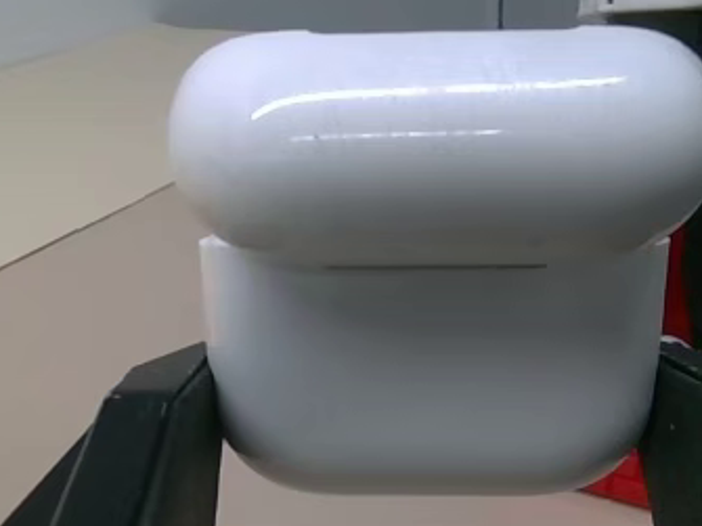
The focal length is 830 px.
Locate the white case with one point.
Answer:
[439,260]

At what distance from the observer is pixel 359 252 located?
7.5 centimetres

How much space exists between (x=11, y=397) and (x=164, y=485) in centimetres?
24.1

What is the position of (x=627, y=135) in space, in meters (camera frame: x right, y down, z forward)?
(0.023, -0.010, 0.069)

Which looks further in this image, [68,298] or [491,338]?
[68,298]

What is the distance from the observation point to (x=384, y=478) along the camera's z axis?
89 millimetres

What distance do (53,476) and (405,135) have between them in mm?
41

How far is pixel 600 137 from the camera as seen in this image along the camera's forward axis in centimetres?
6.9

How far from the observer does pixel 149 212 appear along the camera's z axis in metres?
0.436

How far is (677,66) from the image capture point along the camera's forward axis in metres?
0.072

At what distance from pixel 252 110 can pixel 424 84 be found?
0.015m

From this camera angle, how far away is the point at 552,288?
8.2 cm

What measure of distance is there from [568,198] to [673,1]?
17.0cm

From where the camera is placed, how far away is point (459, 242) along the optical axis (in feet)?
0.240

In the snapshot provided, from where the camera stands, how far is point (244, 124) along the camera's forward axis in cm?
7.1

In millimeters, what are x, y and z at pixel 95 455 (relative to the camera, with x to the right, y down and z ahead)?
(-22, 17, 70)

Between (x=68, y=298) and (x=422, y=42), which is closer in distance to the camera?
(x=422, y=42)
